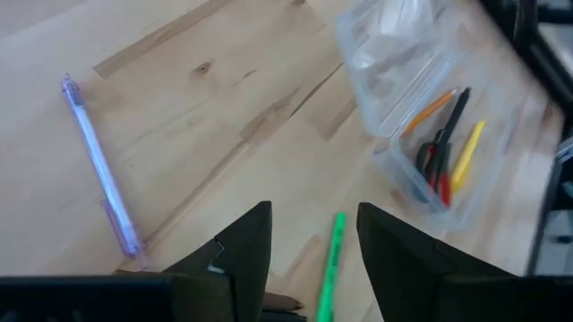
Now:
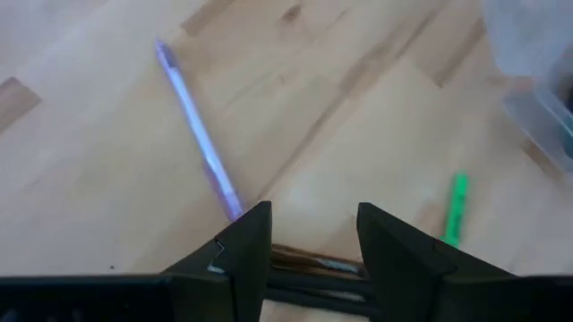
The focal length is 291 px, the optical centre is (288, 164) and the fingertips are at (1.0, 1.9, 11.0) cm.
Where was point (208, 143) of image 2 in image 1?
[109, 178]
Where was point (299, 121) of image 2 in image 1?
[202, 162]
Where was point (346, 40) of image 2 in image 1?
[250, 95]
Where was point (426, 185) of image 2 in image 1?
[312, 222]
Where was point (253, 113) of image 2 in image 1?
[158, 152]
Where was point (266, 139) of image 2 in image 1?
[168, 178]
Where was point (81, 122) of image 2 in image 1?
out of view
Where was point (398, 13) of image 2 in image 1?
[296, 78]
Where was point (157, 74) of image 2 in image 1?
[61, 110]
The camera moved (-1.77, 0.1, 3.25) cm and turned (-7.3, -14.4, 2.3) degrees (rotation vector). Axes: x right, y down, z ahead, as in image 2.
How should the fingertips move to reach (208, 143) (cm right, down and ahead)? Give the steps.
Match in image 1: (109, 178)
Lens distortion: small, but the shift is too small to rely on once the turn is undone
Depth ≈ 19.5 cm
Right of the camera = (x − centre x) × depth / focal length = (208 − 288) × 19.5 / 291 = -5.4 cm
Down from the camera = (y − centre y) × depth / focal length = (143 − 164) × 19.5 / 291 = -1.4 cm
Offset = (right, down, depth) − fingertips = (-5.4, -1.4, 19.5) − (1.0, 1.9, 11.0) = (-6.4, -3.3, 8.5) cm
Is that point where the fingertips would close? no
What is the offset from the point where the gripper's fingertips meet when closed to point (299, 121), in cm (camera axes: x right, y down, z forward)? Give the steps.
Match in image 1: (202, 162)
Lens distortion: small
Corrected for the turn = (202, 162) rotated by (7.3, 14.4, -2.3) degrees = (276, 127)
Parallax in x = 276 − 299 = -23 px
Pixels from centre = 276 − 288 = -12 px
Depth = (focal length × move right − pixels from centre × move ahead) / parallax = (291 × (-1.77) − (-12) × 3.25) / (-23) = (-515.07 − (-39)) / (-23) = -476.07 / (-23) = 20.7 cm
Right of the camera = (x − centre x) × depth / focal length = (299 − 288) × 20.7 / 291 = 0.8 cm
Down from the camera = (y − centre y) × depth / focal length = (121 − 164) × 20.7 / 291 = -3.1 cm
Offset = (right, down, depth) − fingertips = (0.8, -3.1, 20.7) − (1.0, 1.9, 11.0) = (-0.2, -5.0, 9.7) cm
Is that point where the fingertips would close? no
